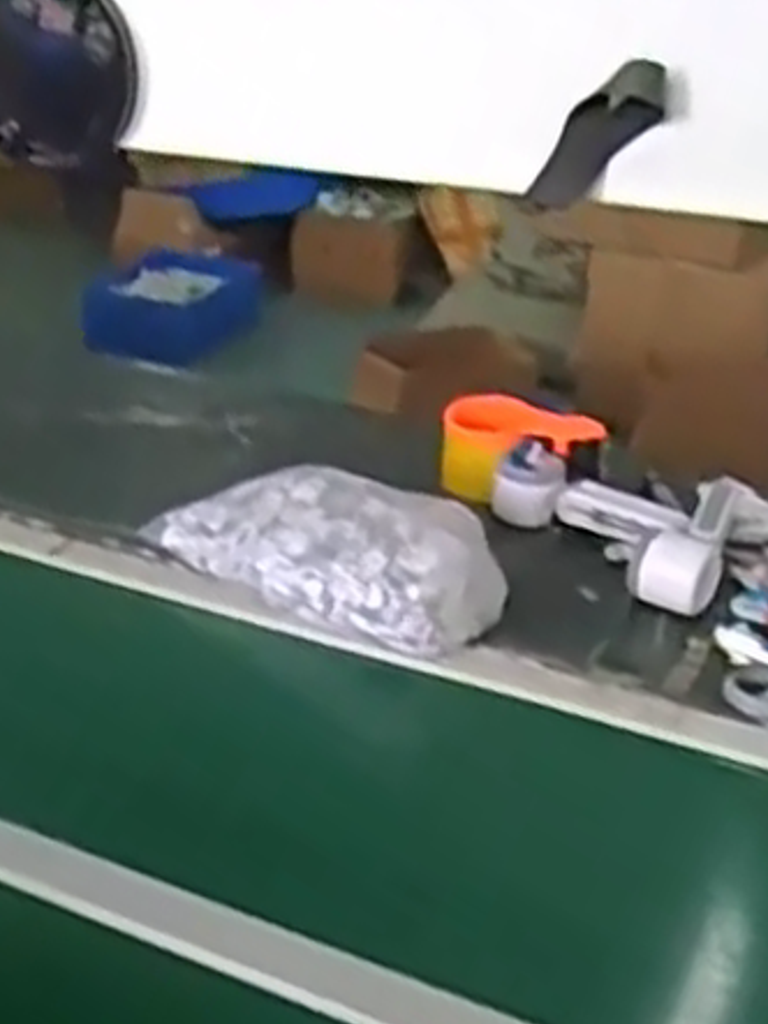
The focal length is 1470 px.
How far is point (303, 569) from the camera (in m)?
1.126
